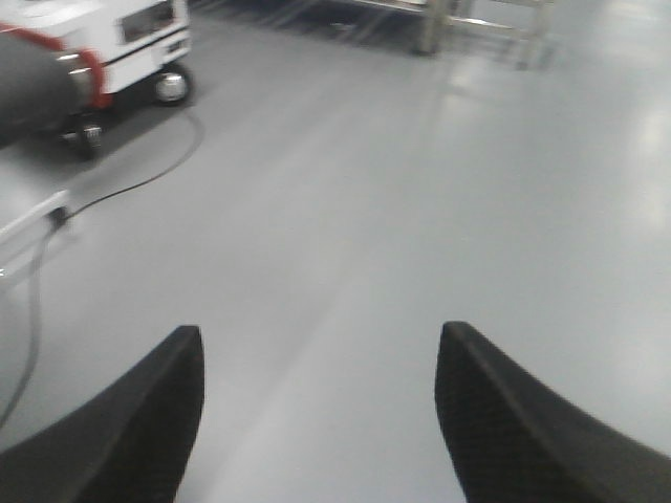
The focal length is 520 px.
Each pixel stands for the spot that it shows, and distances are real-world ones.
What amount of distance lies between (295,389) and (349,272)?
0.420m

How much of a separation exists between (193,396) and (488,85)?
271.0 centimetres

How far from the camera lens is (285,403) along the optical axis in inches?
47.36

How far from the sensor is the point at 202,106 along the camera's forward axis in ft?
7.642

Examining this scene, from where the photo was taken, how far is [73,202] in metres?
1.757

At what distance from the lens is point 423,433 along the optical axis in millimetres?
1167

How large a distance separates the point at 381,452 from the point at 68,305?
90.2cm

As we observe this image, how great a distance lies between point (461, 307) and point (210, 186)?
38.08 inches

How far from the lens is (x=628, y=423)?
120.0 centimetres

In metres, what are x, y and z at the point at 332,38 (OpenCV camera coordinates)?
(0.045, -1.117, 3.036)

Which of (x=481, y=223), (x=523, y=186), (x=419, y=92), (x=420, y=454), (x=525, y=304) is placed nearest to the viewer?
(x=420, y=454)

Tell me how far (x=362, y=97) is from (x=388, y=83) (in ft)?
0.731

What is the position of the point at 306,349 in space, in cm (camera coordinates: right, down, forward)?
(-4.7, 30.7, 132.2)

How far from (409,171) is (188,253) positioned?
0.889m

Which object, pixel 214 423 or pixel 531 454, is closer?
pixel 531 454

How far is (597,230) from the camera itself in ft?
5.703

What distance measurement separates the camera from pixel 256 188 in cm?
185.6

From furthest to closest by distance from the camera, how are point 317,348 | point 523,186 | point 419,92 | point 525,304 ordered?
point 419,92 > point 523,186 > point 525,304 > point 317,348

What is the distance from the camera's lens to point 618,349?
1.361 metres

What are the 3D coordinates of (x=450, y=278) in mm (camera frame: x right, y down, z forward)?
(371, 146, 1538)

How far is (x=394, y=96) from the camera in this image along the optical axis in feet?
8.094

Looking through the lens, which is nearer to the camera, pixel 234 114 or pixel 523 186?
pixel 523 186

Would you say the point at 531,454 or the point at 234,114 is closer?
the point at 531,454
